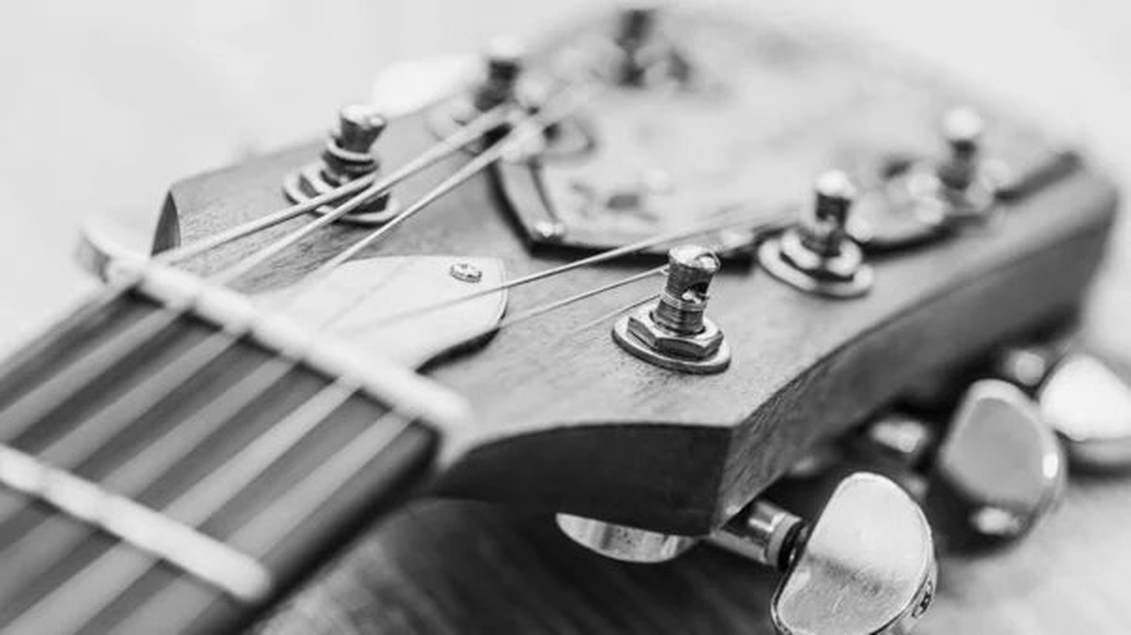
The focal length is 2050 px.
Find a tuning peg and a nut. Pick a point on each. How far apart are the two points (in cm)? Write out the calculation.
Tuning peg: at (977, 466), depth: about 26.8 cm
Nut: at (673, 338), depth: about 22.8 cm
Difference in the image plane: about 4.5 cm
Depth difference = 26.8 - 22.8 = 4.0 cm
Straight-line distance = sqrt(difference in the image plane^2 + depth difference^2) = sqrt(4.5^2 + 4.0^2) = 6.0 cm
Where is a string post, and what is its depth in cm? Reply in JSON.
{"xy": [679, 319], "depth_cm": 22.8}
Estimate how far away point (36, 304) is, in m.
0.293
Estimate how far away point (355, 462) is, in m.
0.195
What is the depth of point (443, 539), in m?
0.266
